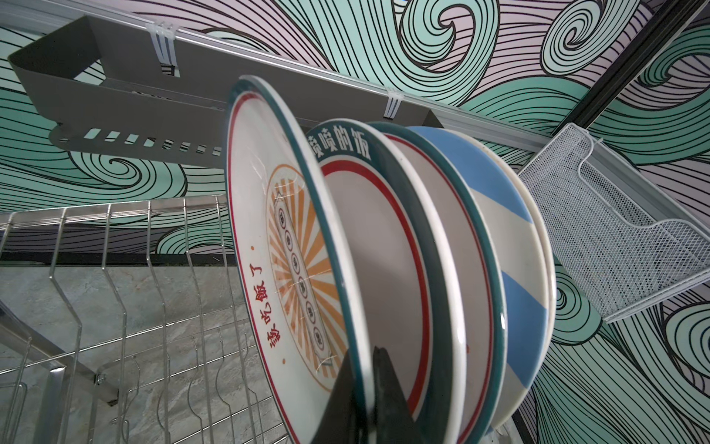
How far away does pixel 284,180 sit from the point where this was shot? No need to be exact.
14 cm
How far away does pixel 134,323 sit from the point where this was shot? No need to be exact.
41 cm
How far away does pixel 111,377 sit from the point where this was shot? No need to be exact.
36 cm
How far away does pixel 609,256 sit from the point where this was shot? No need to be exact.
37 cm
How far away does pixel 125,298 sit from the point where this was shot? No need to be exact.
43 cm
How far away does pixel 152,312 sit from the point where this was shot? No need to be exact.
43 cm
